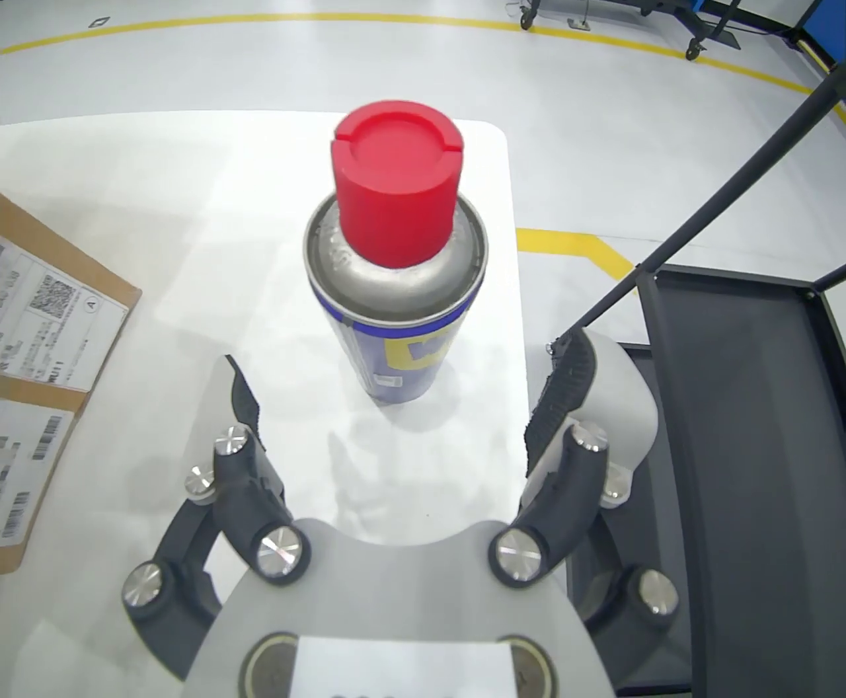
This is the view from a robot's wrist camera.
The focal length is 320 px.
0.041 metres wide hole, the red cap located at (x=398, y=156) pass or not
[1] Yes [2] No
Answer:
1
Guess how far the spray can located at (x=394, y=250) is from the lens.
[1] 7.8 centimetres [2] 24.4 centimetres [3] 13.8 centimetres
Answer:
1
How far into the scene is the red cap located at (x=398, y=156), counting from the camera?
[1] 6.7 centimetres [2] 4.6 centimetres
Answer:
1
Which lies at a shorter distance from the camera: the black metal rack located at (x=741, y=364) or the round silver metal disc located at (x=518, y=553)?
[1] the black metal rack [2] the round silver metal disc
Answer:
2
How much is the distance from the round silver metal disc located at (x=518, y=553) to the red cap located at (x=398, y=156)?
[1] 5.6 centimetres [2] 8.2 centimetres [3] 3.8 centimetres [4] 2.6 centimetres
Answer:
2
